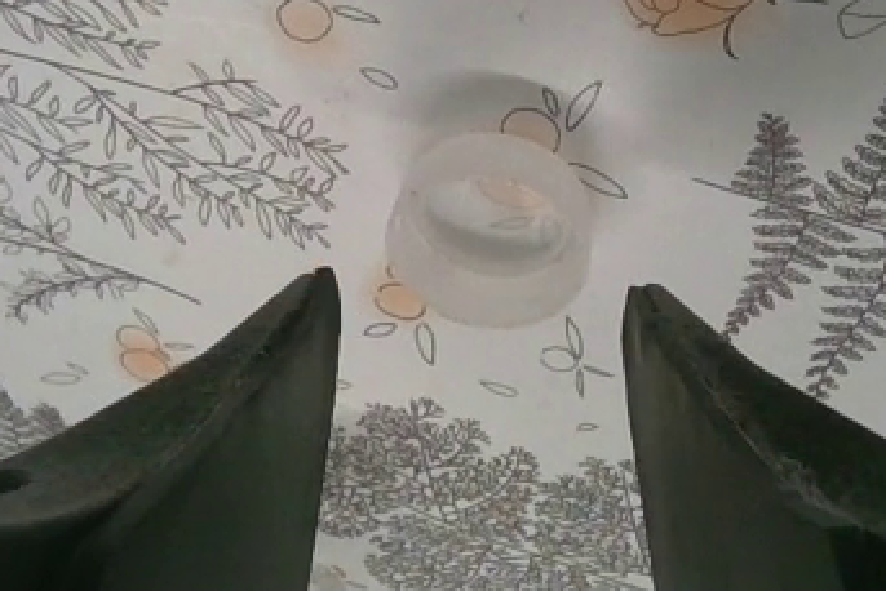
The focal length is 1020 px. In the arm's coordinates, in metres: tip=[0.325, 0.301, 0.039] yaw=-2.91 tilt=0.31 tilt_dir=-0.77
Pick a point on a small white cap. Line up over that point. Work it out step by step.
Small white cap: pixel (486, 228)
Going straight down, the gripper lands at: (506, 195)
Offset right in the image ≈ -0.003 m
Offset up in the image ≈ -0.008 m
Image right, in the arm's axes = (cos(yaw), sin(yaw)) = (cos(-2.91), sin(-2.91)) = (-0.973, -0.230)
Image up, in the arm's axes = (-sin(yaw), cos(yaw)) = (0.230, -0.973)
Move = offset right · image right + offset up · image up = -0.003 · (-0.973, -0.230) + (-0.008) · (0.230, -0.973) = (0.001, 0.008) m
New position = tip + move = (0.325, 0.301) + (0.001, 0.008) = (0.326, 0.309) m
Distance to move = √(0.001² + 0.008²) = 0.008 m
Lined up already (within 0.02 m)? 0.008 < 0.02, so yes
